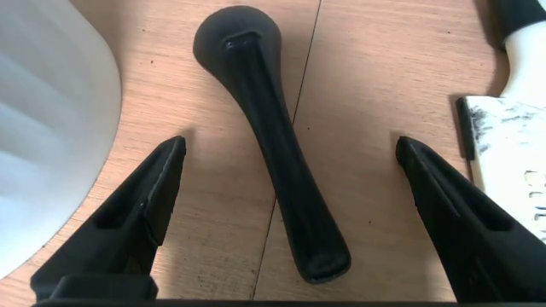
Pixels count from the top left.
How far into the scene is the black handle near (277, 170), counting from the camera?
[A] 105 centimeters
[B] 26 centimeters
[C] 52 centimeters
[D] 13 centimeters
D
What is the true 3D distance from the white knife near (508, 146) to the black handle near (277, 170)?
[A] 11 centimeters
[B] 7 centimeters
A
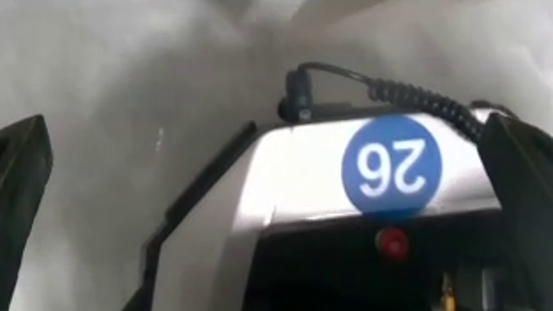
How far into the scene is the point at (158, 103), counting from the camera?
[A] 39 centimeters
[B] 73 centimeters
B
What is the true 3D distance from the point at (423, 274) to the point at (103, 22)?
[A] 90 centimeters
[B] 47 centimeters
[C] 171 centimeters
B
